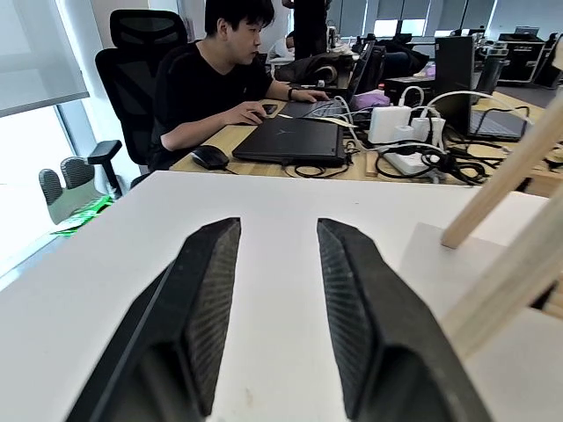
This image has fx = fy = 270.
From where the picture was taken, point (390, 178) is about 53.0 cm away.
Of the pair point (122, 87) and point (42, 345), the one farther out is point (122, 87).
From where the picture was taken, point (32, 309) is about 27.3 cm away.
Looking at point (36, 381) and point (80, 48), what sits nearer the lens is point (36, 381).
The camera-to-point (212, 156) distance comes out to 58.9 cm.
